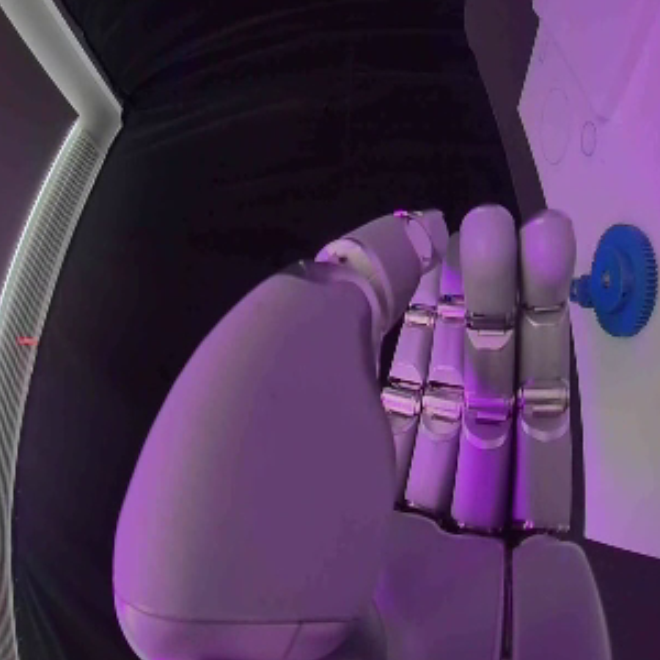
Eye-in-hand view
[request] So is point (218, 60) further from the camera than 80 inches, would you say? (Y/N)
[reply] N
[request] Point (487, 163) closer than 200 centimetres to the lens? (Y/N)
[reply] Y
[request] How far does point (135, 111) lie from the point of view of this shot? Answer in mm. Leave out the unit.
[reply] 1343
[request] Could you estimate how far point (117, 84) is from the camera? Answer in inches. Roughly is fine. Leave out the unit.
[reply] 55
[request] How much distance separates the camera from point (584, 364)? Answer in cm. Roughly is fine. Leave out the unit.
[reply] 20
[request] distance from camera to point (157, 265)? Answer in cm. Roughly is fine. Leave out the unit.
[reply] 95
